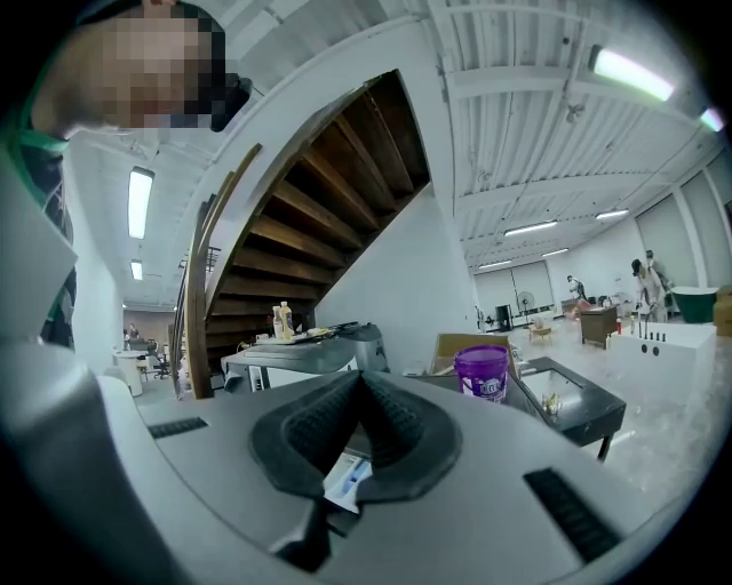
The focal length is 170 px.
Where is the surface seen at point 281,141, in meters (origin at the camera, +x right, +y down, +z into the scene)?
(-0.580, -1.040, 0.921)

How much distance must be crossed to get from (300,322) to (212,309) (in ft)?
4.018

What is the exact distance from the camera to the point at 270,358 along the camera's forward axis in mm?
693

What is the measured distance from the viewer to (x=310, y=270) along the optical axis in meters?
1.790

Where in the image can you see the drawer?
(345, 480)

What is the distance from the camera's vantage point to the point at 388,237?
76.09 inches

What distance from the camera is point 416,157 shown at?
1.451 m

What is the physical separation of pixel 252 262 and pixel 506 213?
425.7 cm

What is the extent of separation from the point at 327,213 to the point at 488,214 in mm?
3191

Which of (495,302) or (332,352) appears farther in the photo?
(495,302)

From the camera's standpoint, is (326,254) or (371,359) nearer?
(371,359)

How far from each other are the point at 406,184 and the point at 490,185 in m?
1.487

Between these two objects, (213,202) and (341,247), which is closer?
(213,202)

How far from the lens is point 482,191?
212.1 centimetres

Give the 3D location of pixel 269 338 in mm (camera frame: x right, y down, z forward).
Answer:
(-609, 316, 1000)

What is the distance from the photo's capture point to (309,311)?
2282 mm

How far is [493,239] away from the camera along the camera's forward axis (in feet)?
12.028

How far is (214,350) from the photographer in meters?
1.496

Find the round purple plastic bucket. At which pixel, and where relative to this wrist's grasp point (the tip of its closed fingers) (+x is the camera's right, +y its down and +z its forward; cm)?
(482, 373), offset (33.3, 18.1, 29.3)
